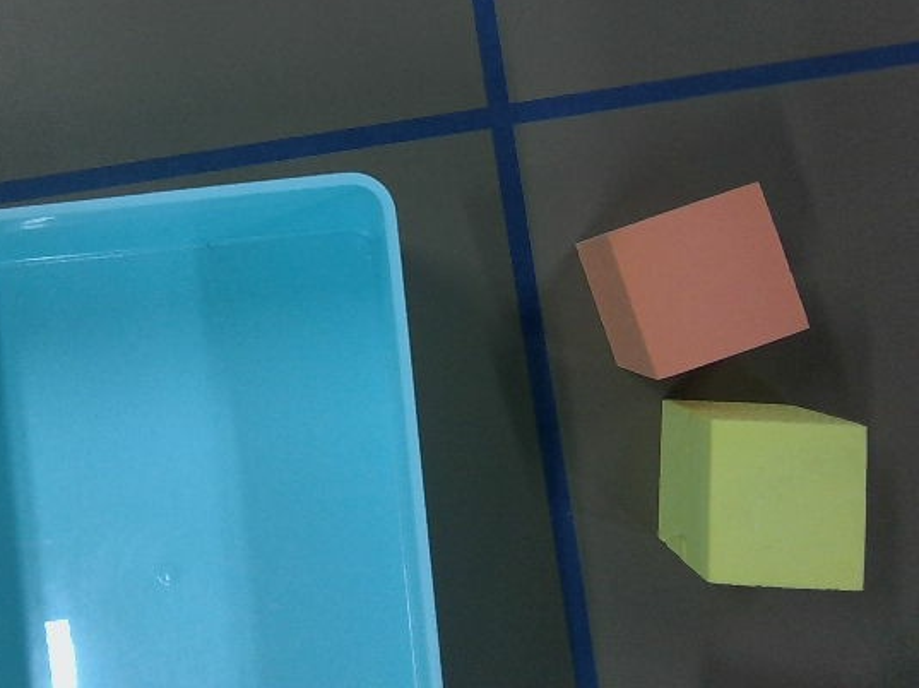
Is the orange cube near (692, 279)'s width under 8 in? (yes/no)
Yes.
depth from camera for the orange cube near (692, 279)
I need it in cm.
It's 31.4 cm away.
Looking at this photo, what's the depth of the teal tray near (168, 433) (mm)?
374 mm or so.
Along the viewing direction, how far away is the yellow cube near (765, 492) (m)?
0.312 m.
